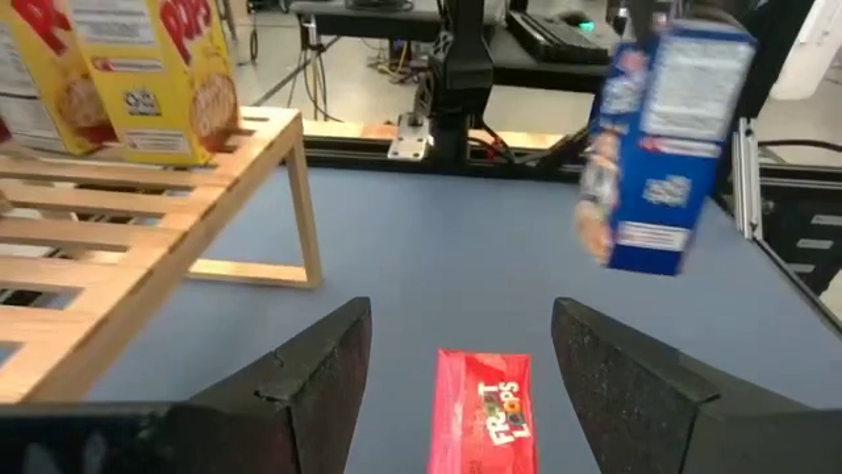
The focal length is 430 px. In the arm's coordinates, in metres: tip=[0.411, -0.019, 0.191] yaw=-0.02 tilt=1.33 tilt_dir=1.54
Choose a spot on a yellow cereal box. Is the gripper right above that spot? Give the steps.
Yellow cereal box: pixel (153, 40)
Spot straight below the gripper: below the picture
Offset right in the picture: about -0.141 m
Offset up in the picture: about 0.139 m
Picture right, in the arm's axes = (cos(yaw), sin(yaw)) = (cos(-0.02), sin(-0.02)) = (1.000, -0.020)
Picture up, in the arm's axes = (-sin(yaw), cos(yaw)) = (0.020, 1.000)
Move = offset right * picture right + offset up * picture up = -0.141 * (1.000, -0.020) + 0.139 * (0.020, 1.000) = (-0.138, 0.142) m
Target = tip + move = (0.411, -0.019) + (-0.138, 0.142) = (0.273, 0.123) m
Distance to move = sqrt((-0.138)^2 + 0.142^2) = 0.198 m
Lined up (within 0.02 m)? 0.198 >= 0.02, so no
